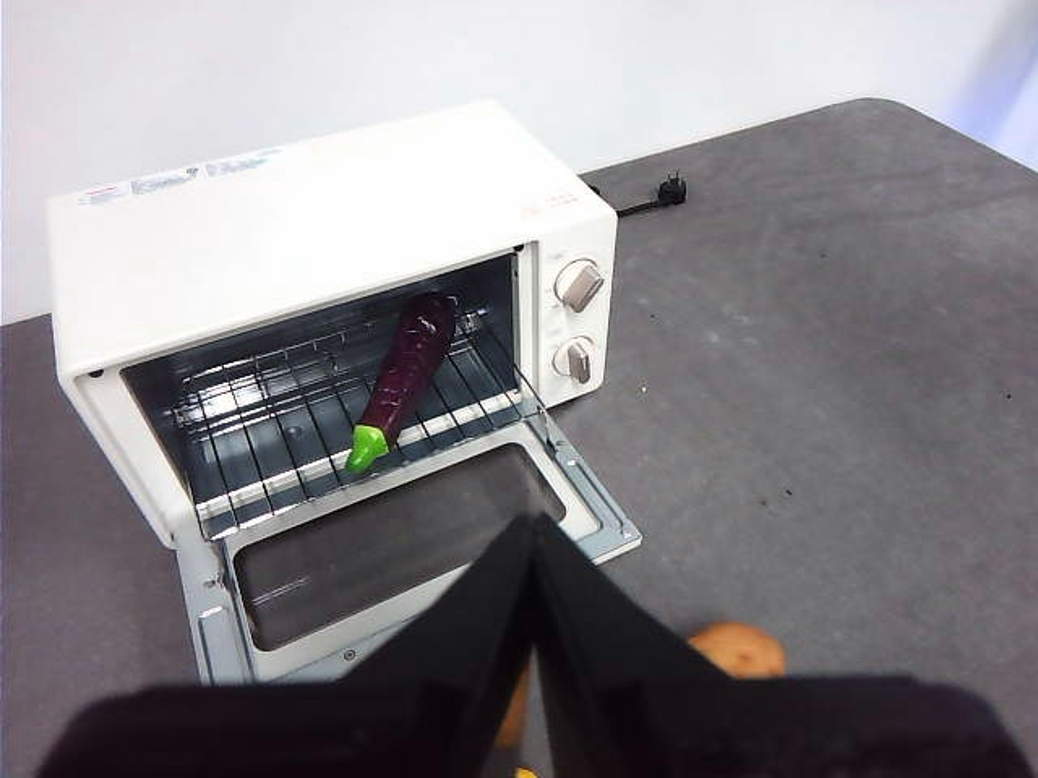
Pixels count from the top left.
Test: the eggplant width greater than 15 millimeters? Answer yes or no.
yes
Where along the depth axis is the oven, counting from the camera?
530 millimeters
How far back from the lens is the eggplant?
528 millimeters
